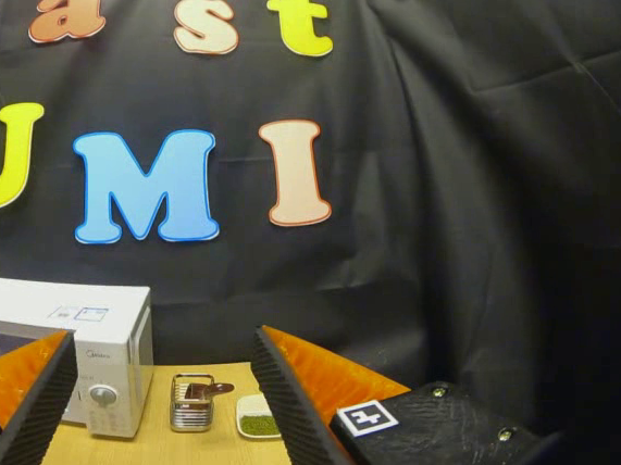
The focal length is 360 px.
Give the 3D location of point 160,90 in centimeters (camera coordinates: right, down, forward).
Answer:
(-34.9, -40.0, 73.4)

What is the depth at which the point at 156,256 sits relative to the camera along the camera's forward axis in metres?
0.753

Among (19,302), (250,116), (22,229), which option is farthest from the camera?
(250,116)

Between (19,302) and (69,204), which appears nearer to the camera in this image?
(19,302)

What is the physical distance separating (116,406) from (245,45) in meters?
0.983

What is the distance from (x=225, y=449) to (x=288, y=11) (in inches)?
47.59

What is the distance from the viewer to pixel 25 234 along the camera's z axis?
61.2 cm

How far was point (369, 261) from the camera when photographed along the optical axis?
0.946 metres

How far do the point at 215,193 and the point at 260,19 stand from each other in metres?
0.602

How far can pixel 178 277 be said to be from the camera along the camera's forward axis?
0.778 meters

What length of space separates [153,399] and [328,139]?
0.810 meters

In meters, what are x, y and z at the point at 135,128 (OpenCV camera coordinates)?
(-0.404, -0.282, 0.714)

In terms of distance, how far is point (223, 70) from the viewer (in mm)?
798

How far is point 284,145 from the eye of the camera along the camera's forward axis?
86.7 centimetres

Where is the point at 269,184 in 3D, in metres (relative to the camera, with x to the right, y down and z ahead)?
(-0.101, -0.135, 0.854)

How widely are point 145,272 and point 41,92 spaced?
58.6 centimetres

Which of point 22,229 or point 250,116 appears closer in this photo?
point 22,229

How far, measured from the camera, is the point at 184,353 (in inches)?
31.05

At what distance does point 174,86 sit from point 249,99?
0.648 feet

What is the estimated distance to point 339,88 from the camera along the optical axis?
0.924 meters

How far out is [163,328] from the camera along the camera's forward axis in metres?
0.767

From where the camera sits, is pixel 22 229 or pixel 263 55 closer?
pixel 22 229

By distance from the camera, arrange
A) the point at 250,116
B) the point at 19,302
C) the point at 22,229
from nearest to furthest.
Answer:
the point at 19,302, the point at 22,229, the point at 250,116
